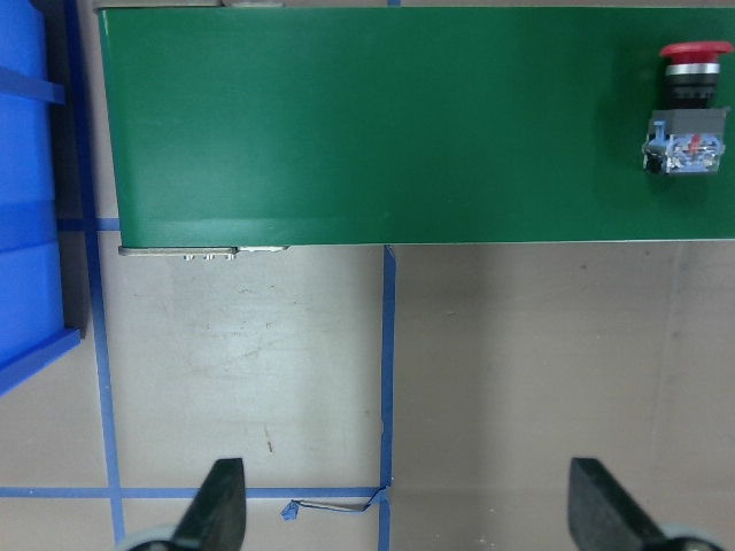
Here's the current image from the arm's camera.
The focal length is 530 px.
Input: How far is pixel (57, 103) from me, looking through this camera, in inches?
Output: Depth: 15.8 in.
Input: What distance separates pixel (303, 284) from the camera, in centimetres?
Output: About 43.8 cm from the camera.
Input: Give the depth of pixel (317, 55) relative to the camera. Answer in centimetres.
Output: About 33.8 cm from the camera.
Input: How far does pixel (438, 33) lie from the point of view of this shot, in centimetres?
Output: Pixel (438, 33) sits about 33.6 cm away.
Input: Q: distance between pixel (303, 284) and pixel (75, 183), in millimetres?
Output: It's about 195 mm.
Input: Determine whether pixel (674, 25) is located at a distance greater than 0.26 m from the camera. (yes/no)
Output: Yes
